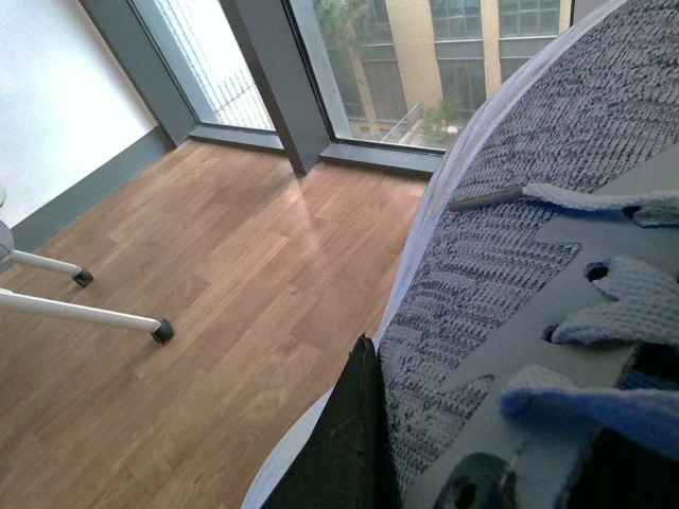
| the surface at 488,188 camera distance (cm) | 9.9 |
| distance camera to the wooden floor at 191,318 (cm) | 109.4 |
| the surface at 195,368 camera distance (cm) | 96.4 |
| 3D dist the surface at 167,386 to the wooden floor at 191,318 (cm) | 19.6 |
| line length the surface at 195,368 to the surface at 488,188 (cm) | 97.5 |
